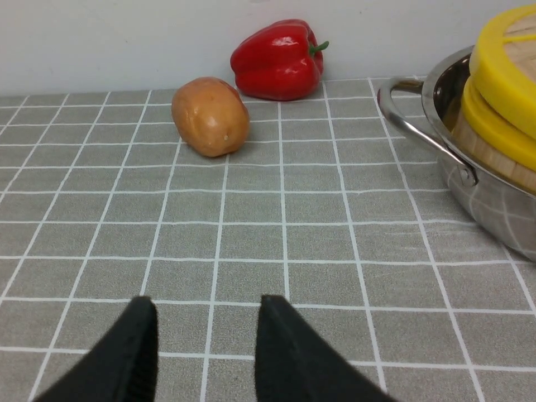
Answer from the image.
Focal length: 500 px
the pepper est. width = 0.088 m.
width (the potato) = 0.060 m.
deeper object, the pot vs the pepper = The pepper.
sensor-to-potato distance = 0.411 m.
